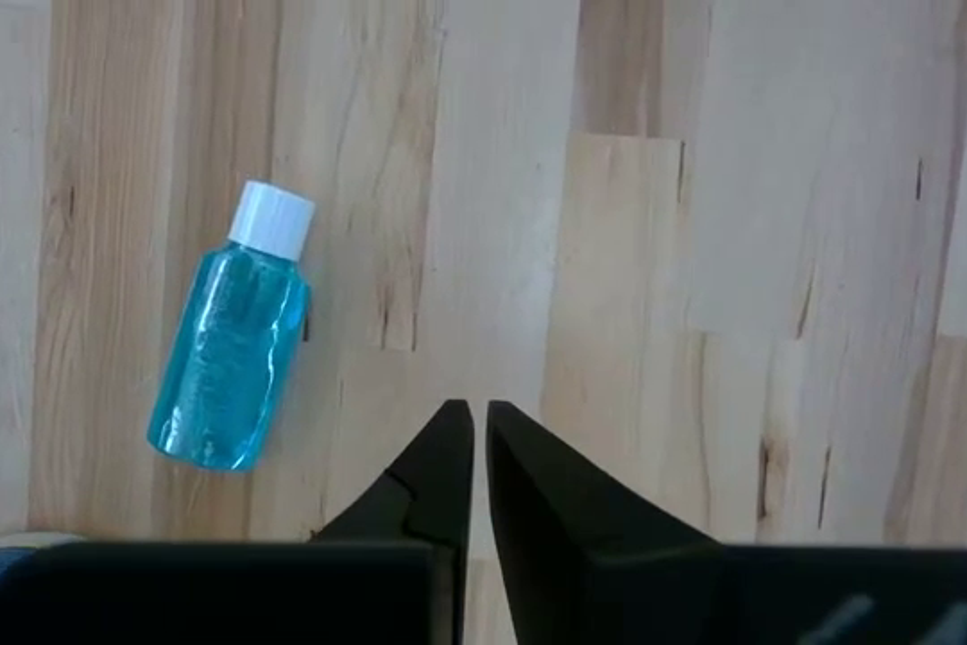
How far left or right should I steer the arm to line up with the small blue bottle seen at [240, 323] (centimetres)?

6.7 to the left

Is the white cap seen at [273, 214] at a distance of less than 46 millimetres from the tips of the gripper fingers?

no

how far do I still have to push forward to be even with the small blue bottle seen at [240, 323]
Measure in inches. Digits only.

2.8

